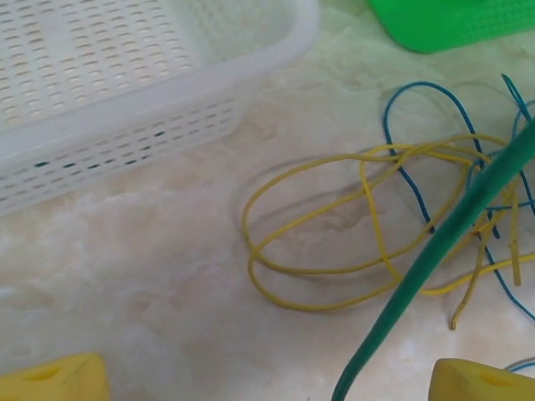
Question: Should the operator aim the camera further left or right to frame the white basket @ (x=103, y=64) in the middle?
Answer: Left.

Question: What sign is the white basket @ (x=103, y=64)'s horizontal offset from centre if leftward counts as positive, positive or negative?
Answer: Positive.

